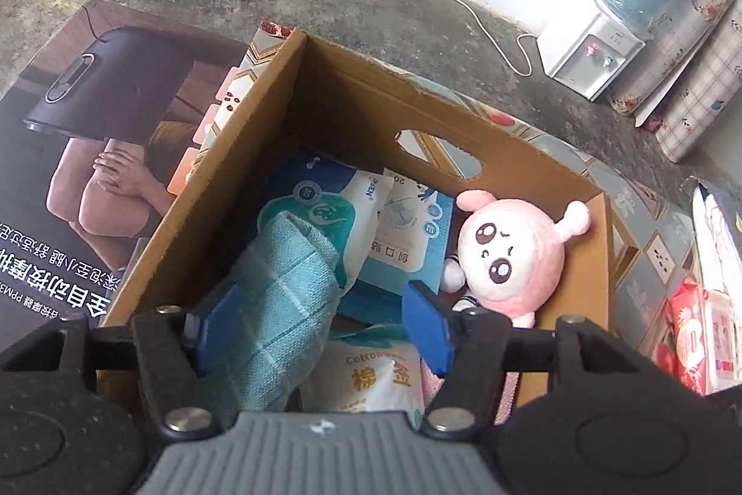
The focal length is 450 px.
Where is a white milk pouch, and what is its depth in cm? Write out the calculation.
Pixel: (338, 197)
Opposite edges: (263, 198), (374, 236)
Size in the image = √((374 − 263)² + (236 − 198)²) = 117 px
Physical size ≈ 8.1 cm
Distance = focal length × physical size ÷ size in the image = 450 × 8.1 ÷ 117 = 31.2 cm
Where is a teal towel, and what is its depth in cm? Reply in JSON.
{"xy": [288, 294], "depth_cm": 23.0}
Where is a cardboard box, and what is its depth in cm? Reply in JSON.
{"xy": [324, 95], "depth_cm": 33.6}
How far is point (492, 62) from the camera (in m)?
1.42
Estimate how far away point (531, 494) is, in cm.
4.0
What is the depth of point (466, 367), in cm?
7.2
